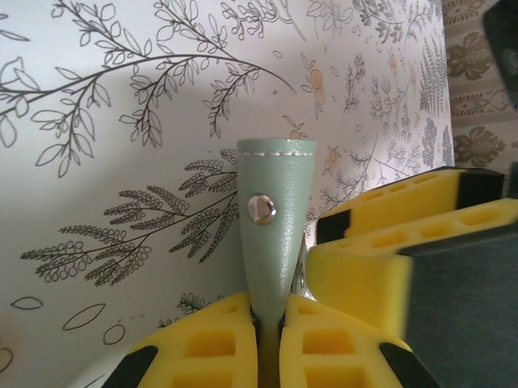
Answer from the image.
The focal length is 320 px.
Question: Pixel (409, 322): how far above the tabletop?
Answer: 0.072 m

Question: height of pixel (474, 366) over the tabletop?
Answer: 0.084 m

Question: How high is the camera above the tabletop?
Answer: 0.097 m

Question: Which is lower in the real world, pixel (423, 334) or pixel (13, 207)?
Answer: pixel (13, 207)

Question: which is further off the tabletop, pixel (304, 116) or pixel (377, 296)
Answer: pixel (377, 296)

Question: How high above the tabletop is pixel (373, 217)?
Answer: 0.043 m

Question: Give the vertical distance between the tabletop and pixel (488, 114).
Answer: 0.039 m

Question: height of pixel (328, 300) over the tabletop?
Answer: 0.047 m

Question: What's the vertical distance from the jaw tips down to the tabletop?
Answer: 0.035 m

